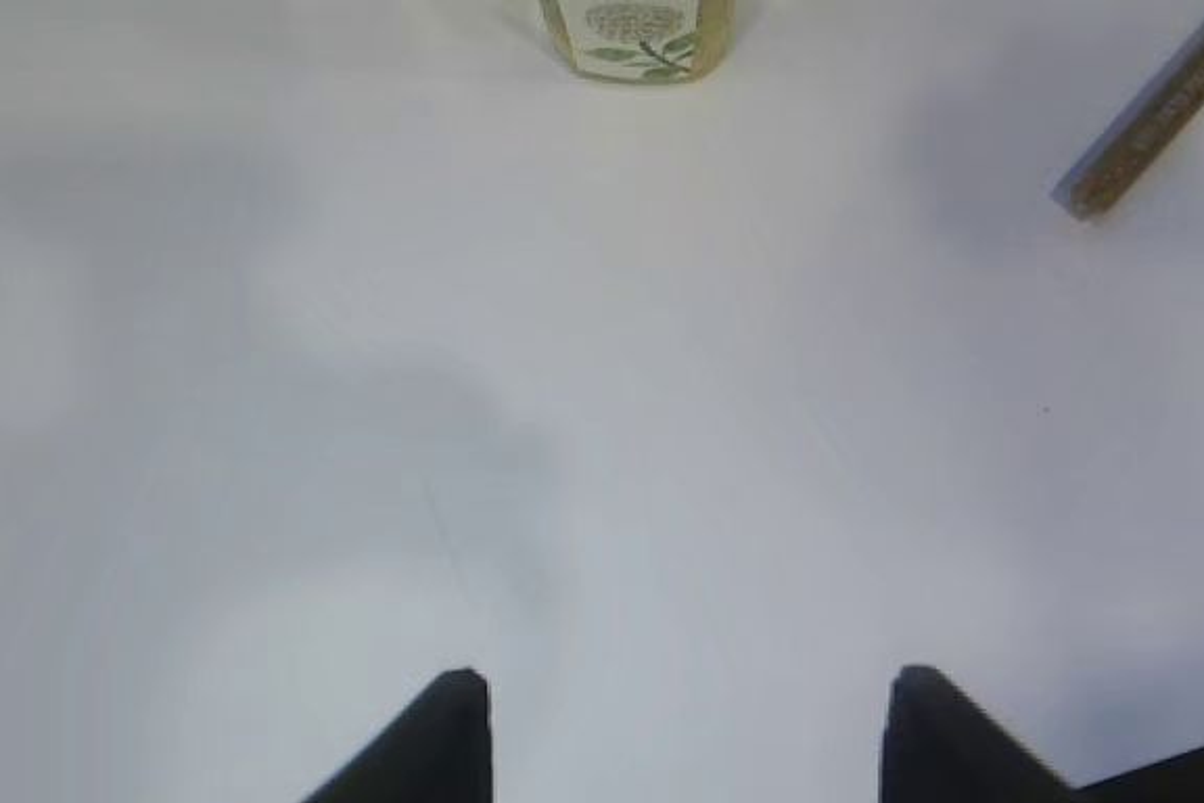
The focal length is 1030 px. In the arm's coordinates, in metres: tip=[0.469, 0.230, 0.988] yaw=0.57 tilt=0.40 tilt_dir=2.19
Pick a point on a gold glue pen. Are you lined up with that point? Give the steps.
Gold glue pen: pixel (1169, 103)
Going straight down, the gripper lands at: (692, 581)
Gap right in the image ≈ 0.153 m
Gap up in the image ≈ 0.156 m
Image right, in the arm's axes = (cos(yaw), sin(yaw)) = (cos(0.57), sin(0.57)) = (0.842, 0.540)
Image up, in the arm's axes = (-sin(yaw), cos(yaw)) = (-0.540, 0.842)
Move = gap right × image right + gap up × image up = 0.153 × (0.842, 0.540) + 0.156 × (-0.540, 0.842) = (0.045, 0.214) m
Target = tip + move = (0.469, 0.230) + (0.045, 0.214) = (0.514, 0.444) m
Length of the move = √(0.045² + 0.214²) = 0.219 m
Lined up (within 0.02 m)? 0.219 ≥ 0.02, so no
